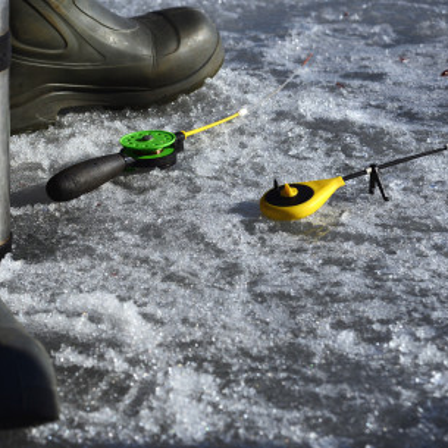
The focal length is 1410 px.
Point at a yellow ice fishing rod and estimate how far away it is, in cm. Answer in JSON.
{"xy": [134, 154], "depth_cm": 172.2}
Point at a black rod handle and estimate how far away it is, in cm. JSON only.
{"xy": [85, 176], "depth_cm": 165.0}
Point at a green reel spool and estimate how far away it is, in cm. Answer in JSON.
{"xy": [152, 147], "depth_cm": 172.0}
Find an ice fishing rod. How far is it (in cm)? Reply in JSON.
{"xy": [323, 190], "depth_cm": 161.4}
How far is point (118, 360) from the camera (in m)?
1.355
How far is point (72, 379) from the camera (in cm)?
133.5
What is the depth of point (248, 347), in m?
1.371
